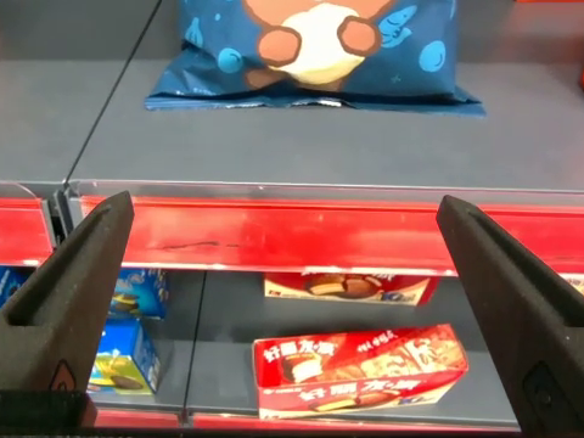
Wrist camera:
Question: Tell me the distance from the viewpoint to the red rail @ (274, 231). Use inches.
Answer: 8.4 in

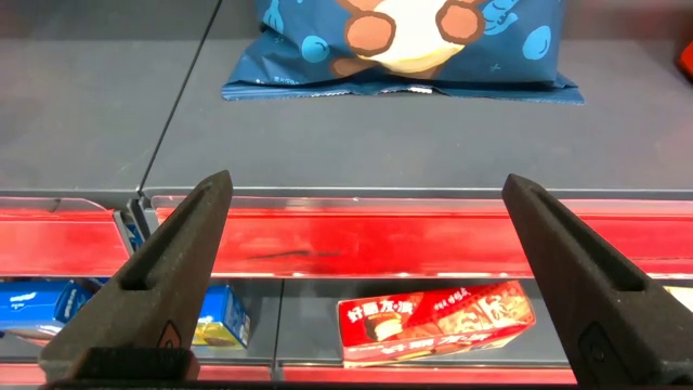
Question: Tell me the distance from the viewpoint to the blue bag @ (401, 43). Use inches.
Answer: 7.0 in

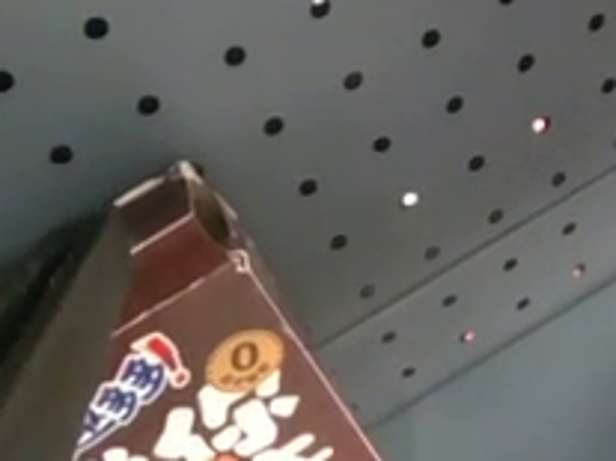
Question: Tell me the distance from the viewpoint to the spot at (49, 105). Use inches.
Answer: 10.1 in

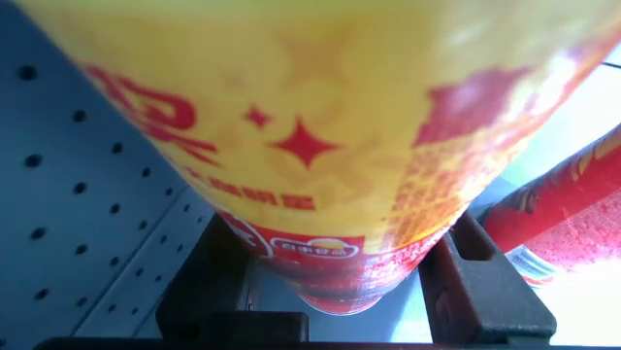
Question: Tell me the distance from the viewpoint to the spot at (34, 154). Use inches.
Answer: 5.2 in

